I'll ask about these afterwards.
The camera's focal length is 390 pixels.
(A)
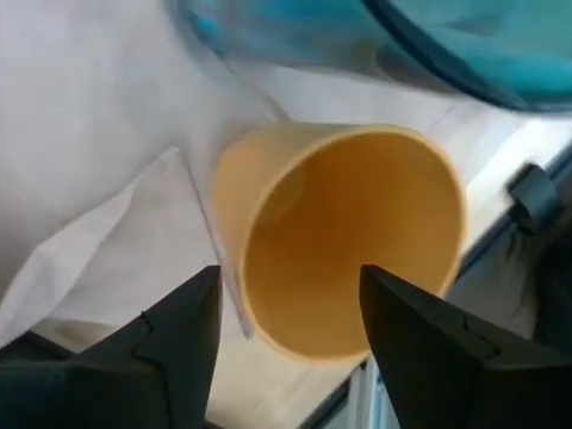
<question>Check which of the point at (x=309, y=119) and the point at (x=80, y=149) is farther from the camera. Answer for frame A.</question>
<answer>Of the point at (x=309, y=119) and the point at (x=80, y=149), the more distant from the viewpoint is the point at (x=309, y=119).</answer>
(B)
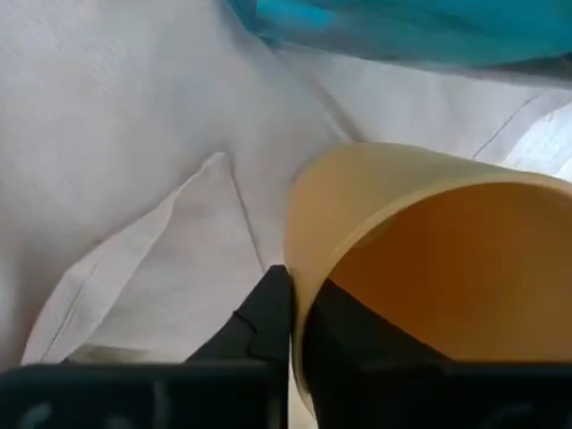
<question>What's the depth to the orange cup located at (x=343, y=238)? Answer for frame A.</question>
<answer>The distance from the camera to the orange cup located at (x=343, y=238) is 6.9 inches.</answer>
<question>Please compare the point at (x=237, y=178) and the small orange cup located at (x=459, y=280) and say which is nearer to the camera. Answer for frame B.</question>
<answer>Depth-wise, of the point at (x=237, y=178) and the small orange cup located at (x=459, y=280), the nearer is the small orange cup located at (x=459, y=280).</answer>
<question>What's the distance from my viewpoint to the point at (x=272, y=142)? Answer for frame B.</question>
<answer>From where the picture was taken, the point at (x=272, y=142) is about 6.7 inches away.</answer>
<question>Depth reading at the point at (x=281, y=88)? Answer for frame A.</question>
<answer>The point at (x=281, y=88) has a depth from the camera of 7.8 inches.</answer>
